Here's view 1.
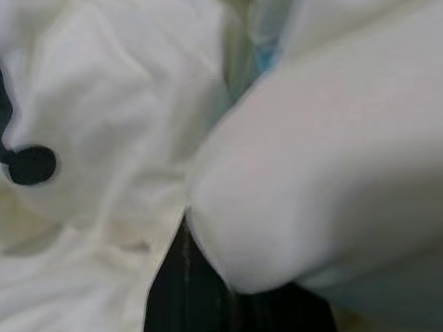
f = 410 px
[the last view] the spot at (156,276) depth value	7 centimeters.
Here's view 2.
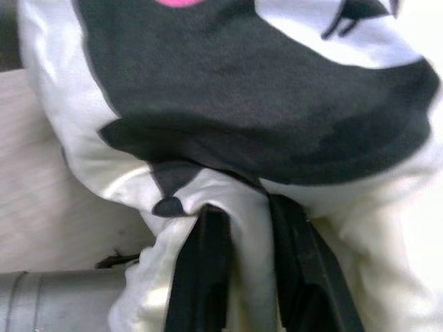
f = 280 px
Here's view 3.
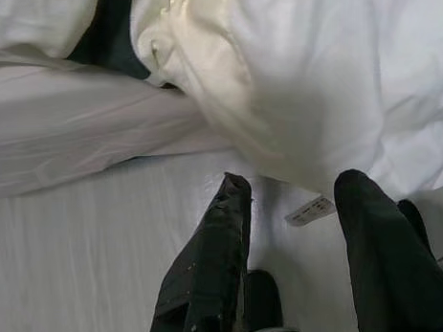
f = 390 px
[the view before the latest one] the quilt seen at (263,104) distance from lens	7 centimeters.
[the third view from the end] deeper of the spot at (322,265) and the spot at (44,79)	The spot at (44,79).
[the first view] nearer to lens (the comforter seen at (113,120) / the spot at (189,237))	The spot at (189,237).
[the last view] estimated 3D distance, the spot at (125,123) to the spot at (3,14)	13 centimeters.
